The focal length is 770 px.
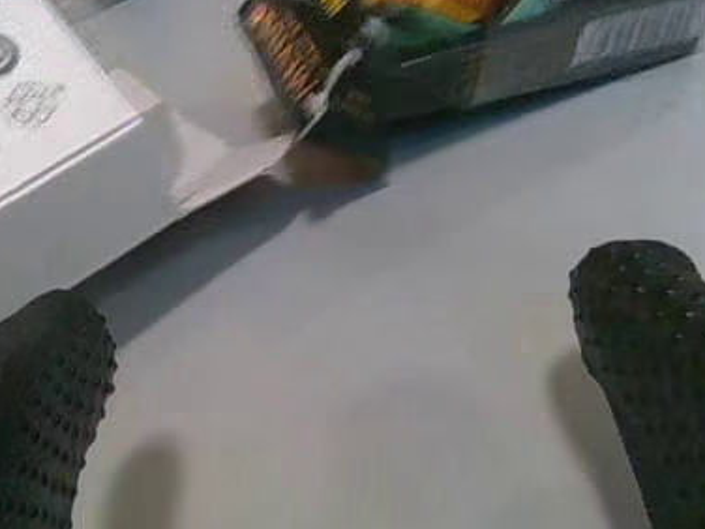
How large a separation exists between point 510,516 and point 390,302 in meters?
0.048

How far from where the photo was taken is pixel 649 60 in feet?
0.578

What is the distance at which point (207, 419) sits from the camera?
0.134 meters

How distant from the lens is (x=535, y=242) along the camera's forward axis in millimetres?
148

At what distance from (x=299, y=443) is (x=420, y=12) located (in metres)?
0.086

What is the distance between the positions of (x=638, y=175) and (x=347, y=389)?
0.074m

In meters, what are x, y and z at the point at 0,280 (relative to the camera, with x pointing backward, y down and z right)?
(-0.122, 0.003, -0.059)

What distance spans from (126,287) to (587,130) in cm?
10.7

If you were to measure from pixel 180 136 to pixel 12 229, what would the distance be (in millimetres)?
81

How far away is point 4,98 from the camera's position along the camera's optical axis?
12.4 centimetres

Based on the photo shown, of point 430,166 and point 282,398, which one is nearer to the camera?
point 282,398

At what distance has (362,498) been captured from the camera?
0.117 m

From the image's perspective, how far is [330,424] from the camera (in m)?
0.128

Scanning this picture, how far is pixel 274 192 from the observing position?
6.92 inches

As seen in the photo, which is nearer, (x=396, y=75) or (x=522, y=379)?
(x=522, y=379)

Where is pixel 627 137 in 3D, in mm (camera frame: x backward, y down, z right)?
(-164, -27, 58)

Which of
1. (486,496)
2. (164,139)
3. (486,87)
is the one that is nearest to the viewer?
(486,496)

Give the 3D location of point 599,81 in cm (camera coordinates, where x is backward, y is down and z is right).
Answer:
(-17.9, -4.2, 5.6)

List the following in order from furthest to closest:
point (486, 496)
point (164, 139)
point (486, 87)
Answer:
1. point (486, 87)
2. point (164, 139)
3. point (486, 496)

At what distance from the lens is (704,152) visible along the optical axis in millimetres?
156

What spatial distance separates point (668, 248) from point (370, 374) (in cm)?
5.7

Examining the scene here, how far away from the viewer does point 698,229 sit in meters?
0.142
